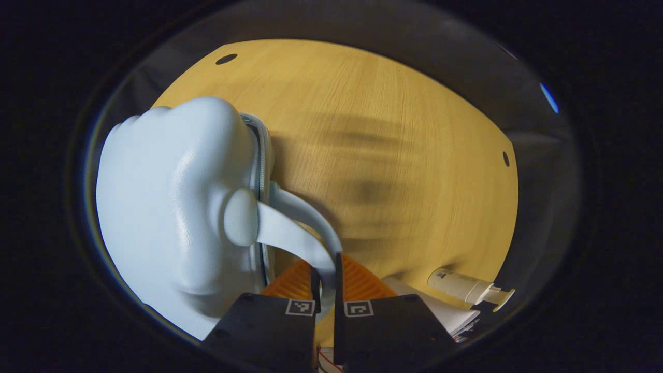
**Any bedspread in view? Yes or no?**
No.

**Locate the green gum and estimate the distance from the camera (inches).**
This photo doesn't show any green gum.

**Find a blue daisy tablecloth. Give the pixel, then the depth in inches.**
This photo doesn't show any blue daisy tablecloth.

**I want to know how far the wooden table seen at [393, 145] is from the camera.**
9.4 inches.

**Let me know the depth of pixel [362, 299].**
That's 3.0 inches.

